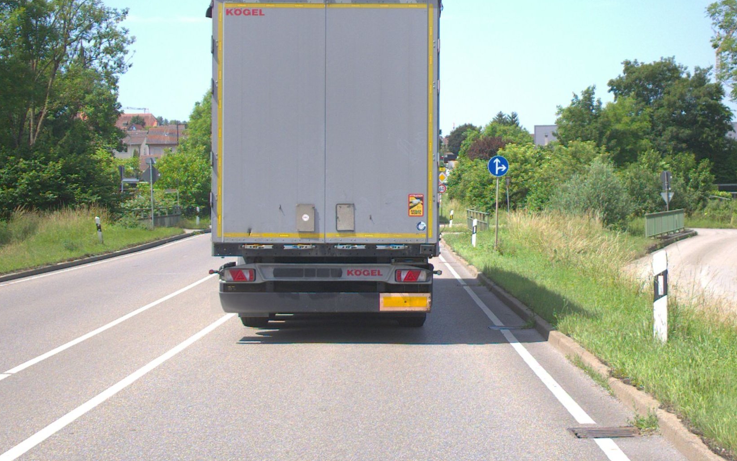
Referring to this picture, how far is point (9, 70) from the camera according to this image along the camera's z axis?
216 feet

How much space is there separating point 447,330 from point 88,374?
6482mm

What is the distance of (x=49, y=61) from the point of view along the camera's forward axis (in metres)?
72.7

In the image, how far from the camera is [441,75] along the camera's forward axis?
16597 millimetres

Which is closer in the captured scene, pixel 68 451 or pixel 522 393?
pixel 68 451

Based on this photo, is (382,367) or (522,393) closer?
(522,393)

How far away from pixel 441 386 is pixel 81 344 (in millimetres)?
5746

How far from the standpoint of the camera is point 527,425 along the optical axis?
11.0m

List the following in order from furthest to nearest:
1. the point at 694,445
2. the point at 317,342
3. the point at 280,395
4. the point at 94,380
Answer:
the point at 317,342 > the point at 94,380 > the point at 280,395 > the point at 694,445

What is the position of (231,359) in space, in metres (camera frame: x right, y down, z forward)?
(-1.44, 1.33, 16.02)

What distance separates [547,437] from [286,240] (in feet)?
21.6

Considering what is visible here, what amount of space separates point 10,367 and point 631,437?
7014 mm

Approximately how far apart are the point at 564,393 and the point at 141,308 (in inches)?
459

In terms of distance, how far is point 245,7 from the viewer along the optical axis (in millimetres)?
16632

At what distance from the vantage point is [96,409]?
11.8 metres

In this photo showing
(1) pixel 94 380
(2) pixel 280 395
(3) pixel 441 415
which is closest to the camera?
(3) pixel 441 415

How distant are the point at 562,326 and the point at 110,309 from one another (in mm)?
7931

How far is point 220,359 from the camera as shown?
633 inches

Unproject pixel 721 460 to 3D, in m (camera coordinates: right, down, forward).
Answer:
(2.03, 1.31, 8.80)

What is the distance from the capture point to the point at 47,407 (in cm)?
1192

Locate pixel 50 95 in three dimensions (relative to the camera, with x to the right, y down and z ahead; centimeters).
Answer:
(-1339, -563, 6476)

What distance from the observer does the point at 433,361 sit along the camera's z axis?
15.8 meters

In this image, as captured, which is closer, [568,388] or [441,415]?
[441,415]
